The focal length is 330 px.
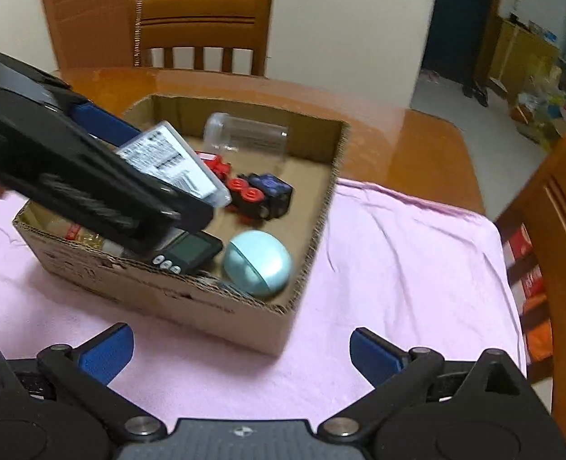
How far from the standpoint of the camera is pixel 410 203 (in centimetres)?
38.3

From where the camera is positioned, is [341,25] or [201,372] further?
[341,25]

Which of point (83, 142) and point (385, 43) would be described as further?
point (385, 43)

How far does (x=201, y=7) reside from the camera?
2.333 ft

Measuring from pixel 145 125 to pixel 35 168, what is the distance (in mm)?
345

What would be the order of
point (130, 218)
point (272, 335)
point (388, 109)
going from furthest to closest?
point (388, 109) > point (272, 335) > point (130, 218)

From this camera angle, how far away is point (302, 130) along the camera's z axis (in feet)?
1.234

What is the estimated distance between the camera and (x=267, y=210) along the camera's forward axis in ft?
1.002

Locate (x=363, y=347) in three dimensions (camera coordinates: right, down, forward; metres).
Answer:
(0.032, 0.044, 0.121)

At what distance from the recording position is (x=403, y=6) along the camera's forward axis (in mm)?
1510

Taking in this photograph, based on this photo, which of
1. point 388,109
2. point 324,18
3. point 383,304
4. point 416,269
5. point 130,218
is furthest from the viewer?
point 324,18

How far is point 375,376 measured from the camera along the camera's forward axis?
0.109 m

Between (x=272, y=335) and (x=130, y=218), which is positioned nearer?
(x=130, y=218)

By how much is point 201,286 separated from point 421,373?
0.483ft

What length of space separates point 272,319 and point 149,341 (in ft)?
0.390

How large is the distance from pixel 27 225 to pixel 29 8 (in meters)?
1.515

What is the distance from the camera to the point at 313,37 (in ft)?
5.931

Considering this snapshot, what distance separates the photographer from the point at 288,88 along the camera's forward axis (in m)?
0.568

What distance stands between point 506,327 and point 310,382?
211 millimetres

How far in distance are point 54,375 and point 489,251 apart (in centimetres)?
40.5

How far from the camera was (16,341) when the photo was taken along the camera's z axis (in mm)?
225

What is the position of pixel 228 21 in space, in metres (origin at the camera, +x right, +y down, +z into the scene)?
(-0.121, -0.533, 0.728)

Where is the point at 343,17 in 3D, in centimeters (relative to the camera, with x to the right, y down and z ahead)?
(38.9, -123.7, 166.3)
